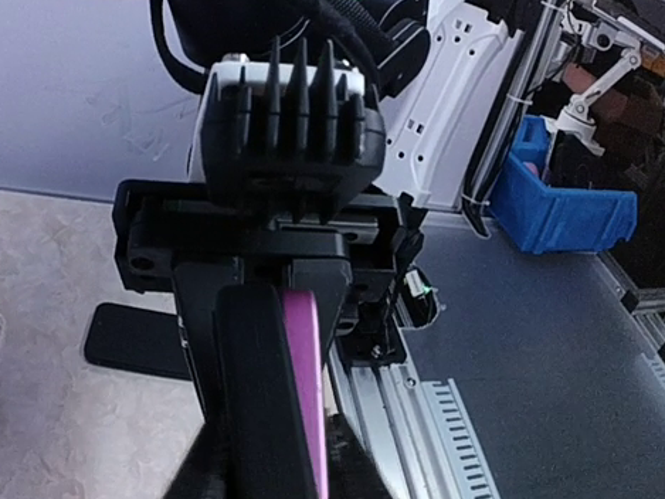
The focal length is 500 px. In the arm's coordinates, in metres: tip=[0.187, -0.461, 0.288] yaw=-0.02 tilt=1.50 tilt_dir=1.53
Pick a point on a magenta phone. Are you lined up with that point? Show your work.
Magenta phone: pixel (306, 403)
Where the gripper would land if lowered vertically: (275, 434)
Gap right in the image ≈ 0.002 m
Gap up in the image ≈ -0.003 m
Image right, in the arm's axes = (cos(yaw), sin(yaw)) = (cos(-0.02), sin(-0.02)) = (1.000, -0.020)
Image up, in the arm's axes = (-sin(yaw), cos(yaw)) = (0.020, 1.000)
Move = gap right · image right + gap up · image up = 0.002 · (1.000, -0.020) + (-0.003) · (0.020, 1.000) = (0.002, -0.003) m
Target = tip + move = (0.187, -0.461) + (0.002, -0.003) = (0.189, -0.464) m
Length of the move = √(0.002² + (-0.003)²) = 0.004 m
Lined up (within 0.02 m)? 0.004 < 0.02, so yes
